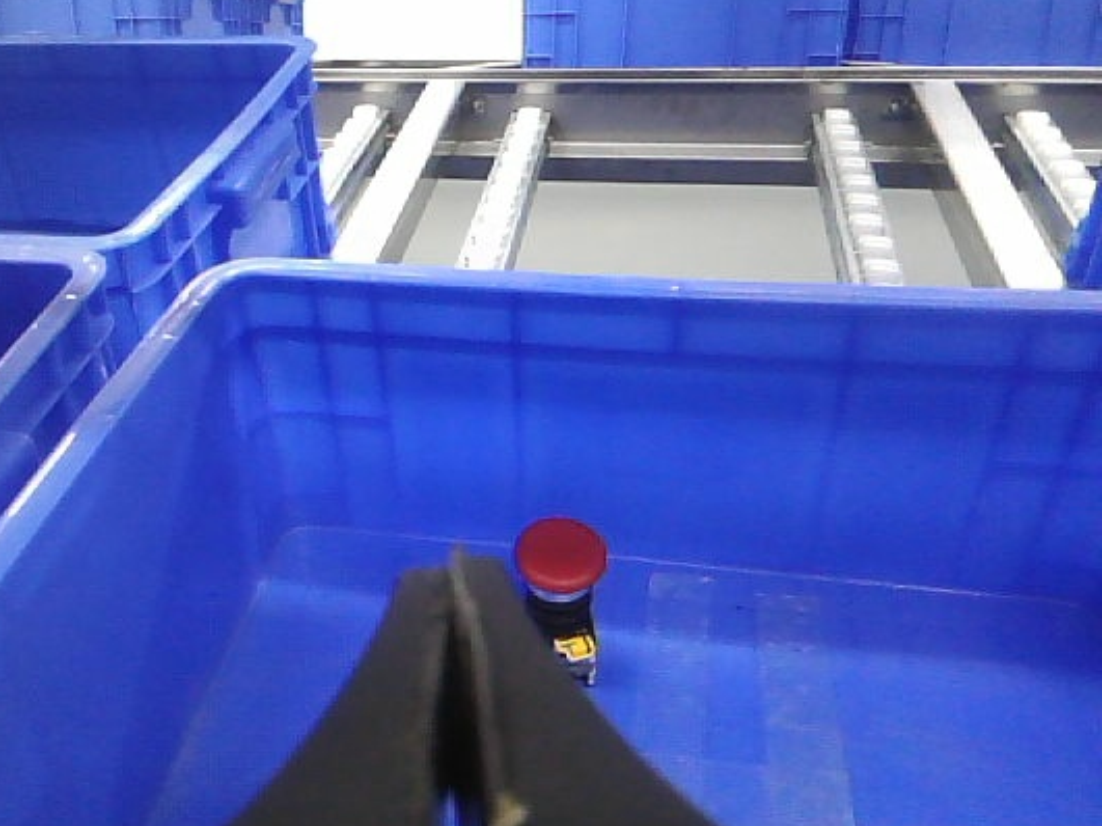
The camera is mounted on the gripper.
If someone looks at a mirrored copy of this photo, which side, left or right, should they search for the blue crate at (837, 480)?
=> left
Would turning the camera right swing it toward or away from the blue crate at (837, 480)?
=> toward
